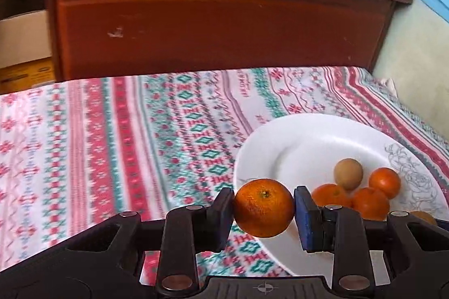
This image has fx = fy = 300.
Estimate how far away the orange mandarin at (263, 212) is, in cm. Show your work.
Actual size ≈ 3.0 cm
Opposite edges: (263, 178), (263, 237)
Size in the image = 237 − 178 = 59 px
Distance = focal length × actual size / size in the image = 300 × 3.0 / 59 = 15.3 cm
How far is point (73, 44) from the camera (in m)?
0.25
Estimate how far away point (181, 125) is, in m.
0.28
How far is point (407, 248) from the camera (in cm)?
7.1
